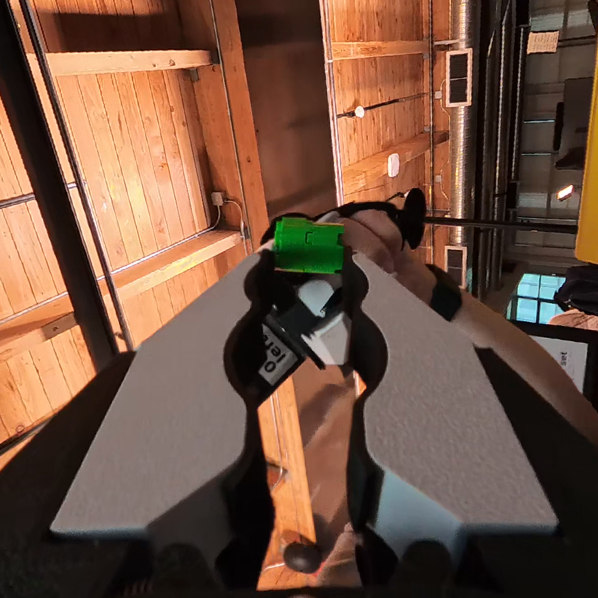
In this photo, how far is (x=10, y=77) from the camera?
6.798 ft

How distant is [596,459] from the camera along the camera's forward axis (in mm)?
72

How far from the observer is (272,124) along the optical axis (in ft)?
10.641

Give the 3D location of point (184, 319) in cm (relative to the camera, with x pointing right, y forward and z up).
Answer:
(-2.4, 10.3, -0.4)

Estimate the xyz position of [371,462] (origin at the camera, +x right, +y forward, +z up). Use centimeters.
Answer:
(1.1, 7.2, -2.4)

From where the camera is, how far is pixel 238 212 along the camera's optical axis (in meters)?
3.720

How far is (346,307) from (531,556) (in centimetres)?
7.1

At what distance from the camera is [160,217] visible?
3.361 m

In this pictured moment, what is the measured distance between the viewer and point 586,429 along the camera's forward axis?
0.430 metres

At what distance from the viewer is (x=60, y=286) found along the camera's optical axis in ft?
9.316

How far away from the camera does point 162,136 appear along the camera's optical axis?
328.0 cm

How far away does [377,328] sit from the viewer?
0.099 m

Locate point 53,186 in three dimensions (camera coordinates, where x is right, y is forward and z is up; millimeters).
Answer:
(-1144, 2282, 533)
